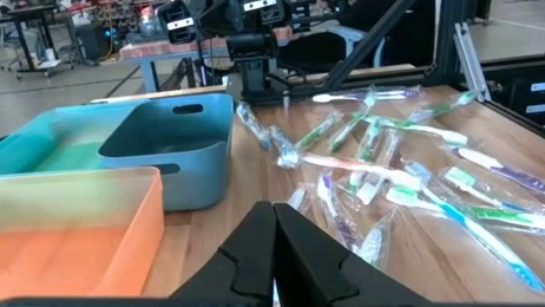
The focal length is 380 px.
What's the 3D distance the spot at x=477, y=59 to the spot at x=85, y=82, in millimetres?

approx. 4909 mm

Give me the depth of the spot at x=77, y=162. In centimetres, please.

approx. 57.3 cm

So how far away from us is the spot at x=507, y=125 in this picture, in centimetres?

approx. 56.9 cm

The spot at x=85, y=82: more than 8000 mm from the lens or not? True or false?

false

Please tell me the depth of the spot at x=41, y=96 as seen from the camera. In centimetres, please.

approx. 437.9 cm

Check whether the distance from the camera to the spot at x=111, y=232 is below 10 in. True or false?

false

